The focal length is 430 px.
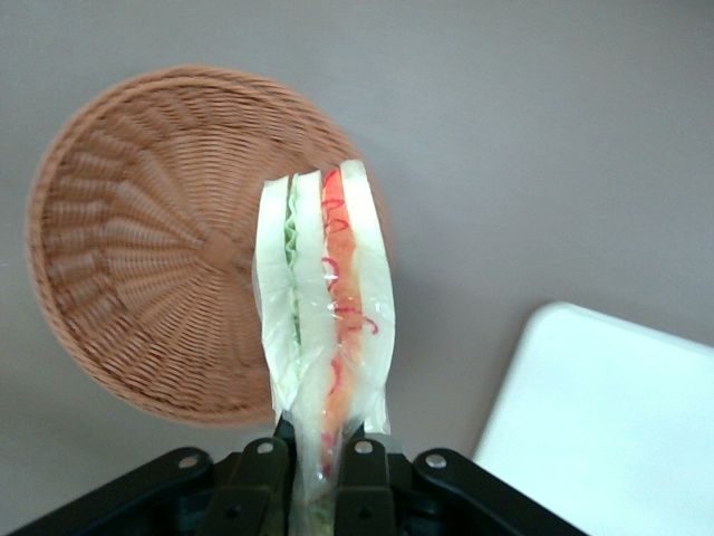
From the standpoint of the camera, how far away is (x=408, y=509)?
0.11m

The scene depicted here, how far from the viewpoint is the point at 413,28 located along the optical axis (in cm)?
36.7

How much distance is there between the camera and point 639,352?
420mm

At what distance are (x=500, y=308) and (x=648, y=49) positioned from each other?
258 mm

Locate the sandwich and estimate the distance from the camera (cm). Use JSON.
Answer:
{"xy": [325, 300], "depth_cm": 15.8}

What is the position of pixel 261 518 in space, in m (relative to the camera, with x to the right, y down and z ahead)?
(-0.019, 0.048, 0.084)

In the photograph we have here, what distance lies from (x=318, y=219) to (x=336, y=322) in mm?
52

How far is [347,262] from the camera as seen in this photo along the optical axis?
16.6 cm

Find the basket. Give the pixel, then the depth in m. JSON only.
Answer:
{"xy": [146, 251], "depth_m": 0.388}

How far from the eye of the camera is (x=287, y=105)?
1.057 ft

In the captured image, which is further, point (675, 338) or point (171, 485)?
point (675, 338)

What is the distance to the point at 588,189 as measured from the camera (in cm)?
39.4

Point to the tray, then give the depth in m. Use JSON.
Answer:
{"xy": [608, 420], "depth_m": 0.433}

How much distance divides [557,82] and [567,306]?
0.20 m

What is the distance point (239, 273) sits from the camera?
0.39 m

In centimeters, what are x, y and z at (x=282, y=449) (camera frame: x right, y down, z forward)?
(-2.1, 4.7, 11.6)

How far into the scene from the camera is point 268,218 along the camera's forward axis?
0.618 feet

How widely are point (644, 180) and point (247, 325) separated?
387 millimetres

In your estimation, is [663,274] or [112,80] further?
[663,274]

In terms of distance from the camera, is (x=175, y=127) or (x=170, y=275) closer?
(x=175, y=127)
